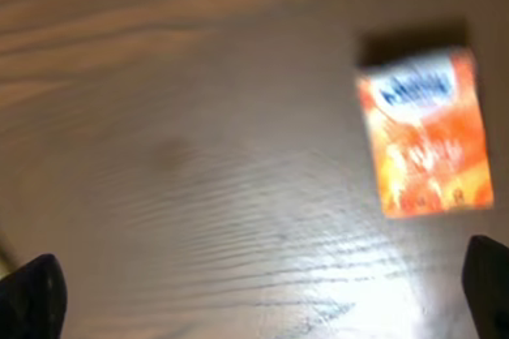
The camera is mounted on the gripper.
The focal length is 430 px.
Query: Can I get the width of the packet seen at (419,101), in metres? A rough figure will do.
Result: 0.05 m
